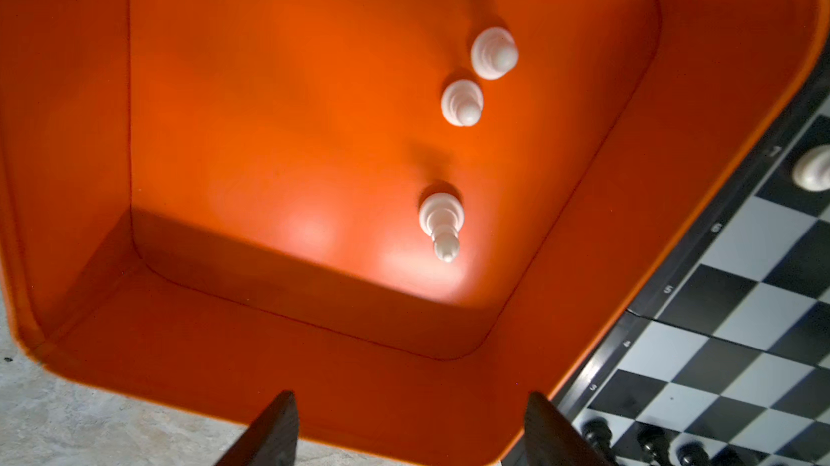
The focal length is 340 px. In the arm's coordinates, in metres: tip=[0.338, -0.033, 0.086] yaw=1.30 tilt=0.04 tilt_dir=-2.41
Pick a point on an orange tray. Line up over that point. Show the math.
Orange tray: at (205, 66)
Spot straight below the gripper: (411, 256)
Gap right in the image ≈ -0.078 m
Gap up in the image ≈ 0.079 m
Image right, in the arm's axes = (cos(yaw), sin(yaw)) = (cos(1.30), sin(1.30)) = (0.267, 0.964)
Image up, in the arm's axes = (-sin(yaw), cos(yaw)) = (-0.964, 0.267)
Move = gap right * image right + gap up * image up = -0.078 * (0.267, 0.964) + 0.079 * (-0.964, 0.267) = (-0.097, -0.054) m
Goal = tip + move = (0.338, -0.033) + (-0.097, -0.054) = (0.241, -0.087) m
Distance to move = sqrt((-0.097)^2 + (-0.054)^2) = 0.111 m
Already lined up (within 0.02 m)? 0.111 >= 0.02, so no
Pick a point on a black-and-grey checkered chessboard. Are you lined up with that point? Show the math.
Black-and-grey checkered chessboard: at (760, 363)
Spot straight below the gripper: (411, 256)
Gap right in the image ≈ 0.179 m
Gap up in the image ≈ -0.052 m
Image right, in the arm's axes = (cos(yaw), sin(yaw)) = (cos(1.30), sin(1.30)) = (0.267, 0.964)
Image up, in the arm's axes = (-sin(yaw), cos(yaw)) = (-0.964, 0.267)
Move = gap right * image right + gap up * image up = 0.179 * (0.267, 0.964) + (-0.052) * (-0.964, 0.267) = (0.098, 0.159) m
Goal = tip + move = (0.338, -0.033) + (0.098, 0.159) = (0.436, 0.126) m
Distance to move = sqrt(0.098^2 + 0.159^2) = 0.187 m
Lined up (within 0.02 m)? 0.187 >= 0.02, so no
